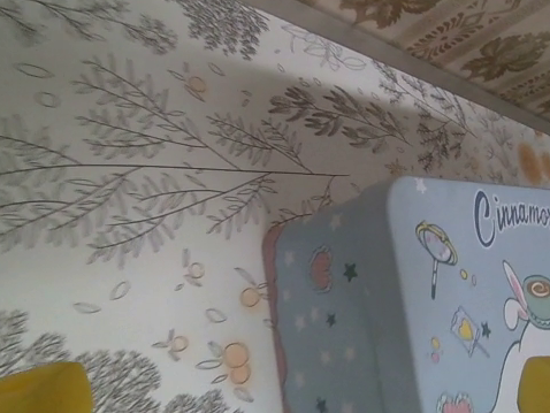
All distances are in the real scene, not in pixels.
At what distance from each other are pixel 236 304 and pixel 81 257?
0.207ft

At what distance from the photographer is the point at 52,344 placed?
14.5 centimetres

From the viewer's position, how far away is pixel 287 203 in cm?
21.6

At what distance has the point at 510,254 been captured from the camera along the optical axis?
0.177m

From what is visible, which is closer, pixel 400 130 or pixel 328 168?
pixel 328 168

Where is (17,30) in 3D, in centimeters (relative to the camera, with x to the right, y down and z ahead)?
(-9.2, -6.3, 16.5)

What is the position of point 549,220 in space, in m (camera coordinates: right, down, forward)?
(0.132, 0.007, 0.207)

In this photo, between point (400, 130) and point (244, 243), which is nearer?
point (244, 243)

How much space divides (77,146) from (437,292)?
136mm

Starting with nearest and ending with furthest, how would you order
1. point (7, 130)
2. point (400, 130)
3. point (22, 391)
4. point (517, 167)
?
point (22, 391) < point (7, 130) < point (400, 130) < point (517, 167)

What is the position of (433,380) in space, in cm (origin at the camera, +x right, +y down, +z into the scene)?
(4.8, 5.3, 13.3)

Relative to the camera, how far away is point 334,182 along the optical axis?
0.238 m

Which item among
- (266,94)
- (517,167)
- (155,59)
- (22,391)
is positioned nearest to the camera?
(22,391)

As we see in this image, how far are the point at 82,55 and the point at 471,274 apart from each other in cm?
16.8

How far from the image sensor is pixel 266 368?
0.611 ft

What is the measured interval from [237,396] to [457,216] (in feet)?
0.359

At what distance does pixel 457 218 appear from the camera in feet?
0.528

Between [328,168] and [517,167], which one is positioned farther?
[517,167]

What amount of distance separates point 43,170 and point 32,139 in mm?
11

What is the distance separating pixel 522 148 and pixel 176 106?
0.328 metres

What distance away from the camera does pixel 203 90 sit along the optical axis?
0.204m

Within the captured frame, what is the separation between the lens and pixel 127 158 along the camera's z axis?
17.6 cm

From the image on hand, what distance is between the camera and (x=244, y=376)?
18.0 centimetres
